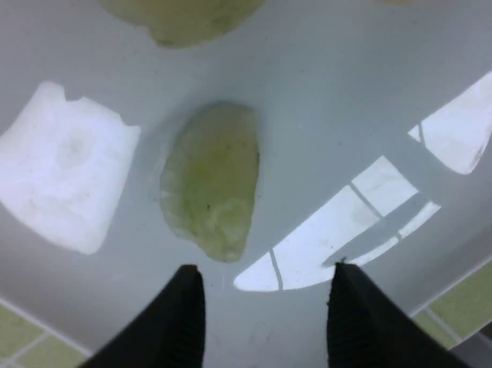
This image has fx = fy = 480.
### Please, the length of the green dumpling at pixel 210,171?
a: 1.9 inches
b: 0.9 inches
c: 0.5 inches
a

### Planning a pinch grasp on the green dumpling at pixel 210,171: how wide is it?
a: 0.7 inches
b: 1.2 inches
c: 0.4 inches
b

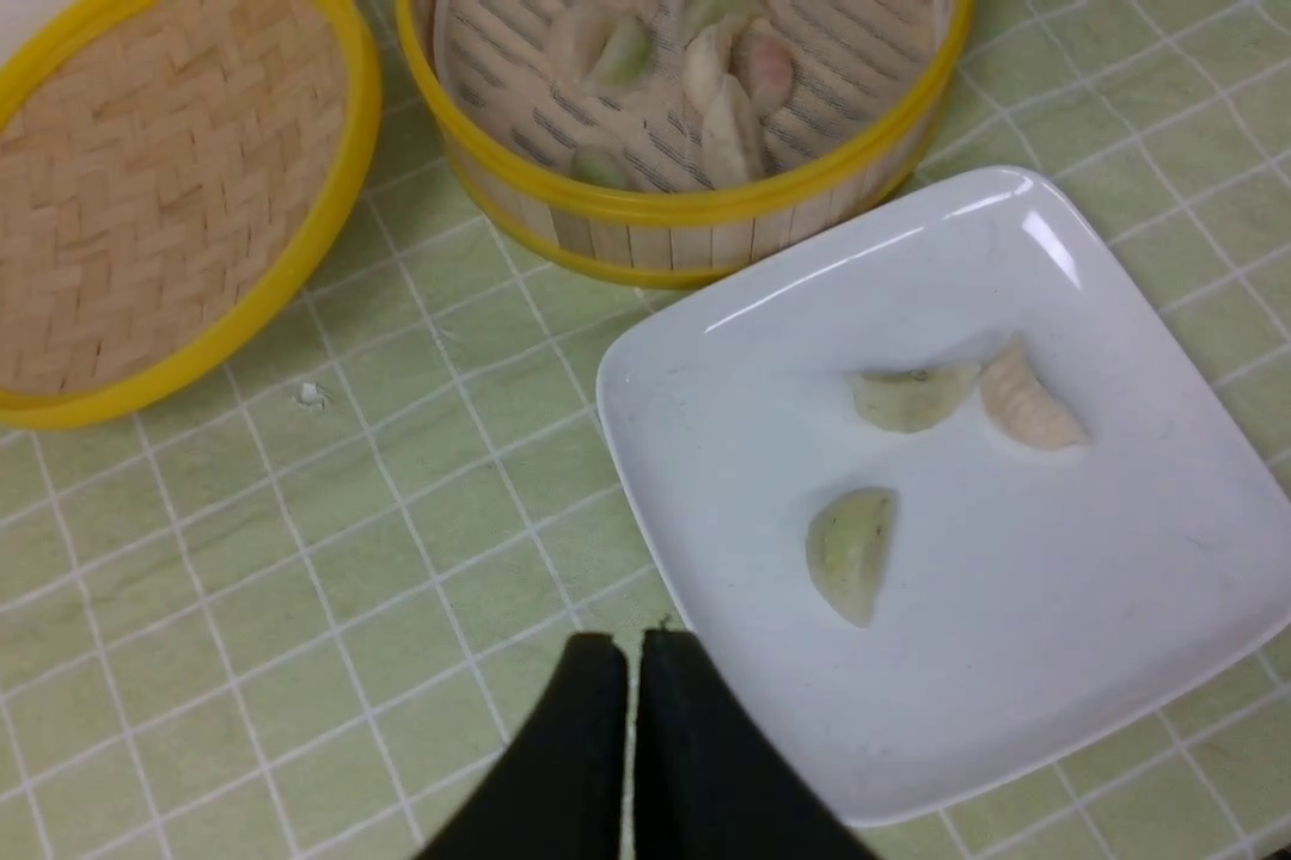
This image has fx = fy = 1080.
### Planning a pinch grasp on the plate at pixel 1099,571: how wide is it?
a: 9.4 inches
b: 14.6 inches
a

